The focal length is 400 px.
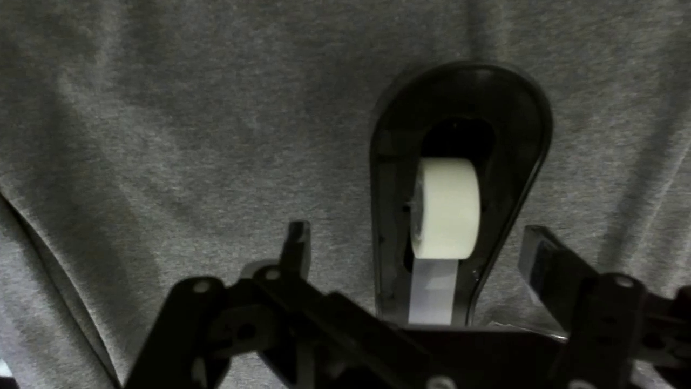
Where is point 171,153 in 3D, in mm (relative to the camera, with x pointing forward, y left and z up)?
(206, 90, 22)

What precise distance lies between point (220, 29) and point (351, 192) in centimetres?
10.1

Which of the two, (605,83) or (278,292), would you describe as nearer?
(278,292)

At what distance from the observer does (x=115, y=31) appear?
0.181 m

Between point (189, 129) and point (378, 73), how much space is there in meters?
0.099

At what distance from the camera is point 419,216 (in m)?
0.154

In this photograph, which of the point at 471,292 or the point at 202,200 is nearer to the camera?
the point at 471,292

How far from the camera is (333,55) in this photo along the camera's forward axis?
0.609ft

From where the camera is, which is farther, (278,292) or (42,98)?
(42,98)

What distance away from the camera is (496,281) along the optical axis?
24.0cm

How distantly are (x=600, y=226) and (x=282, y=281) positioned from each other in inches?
7.76

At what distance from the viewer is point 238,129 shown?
20.1 cm

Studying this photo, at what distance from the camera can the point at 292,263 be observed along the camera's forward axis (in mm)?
124

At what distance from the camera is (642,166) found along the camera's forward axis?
0.207 m

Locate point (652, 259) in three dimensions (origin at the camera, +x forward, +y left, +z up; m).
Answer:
(0.232, -0.180, -0.036)

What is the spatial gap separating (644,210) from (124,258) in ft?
0.965

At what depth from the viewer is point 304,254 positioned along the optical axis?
133mm

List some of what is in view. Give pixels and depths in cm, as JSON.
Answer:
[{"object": "black tape dispenser", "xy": [502, 173], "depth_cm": 14.6}]
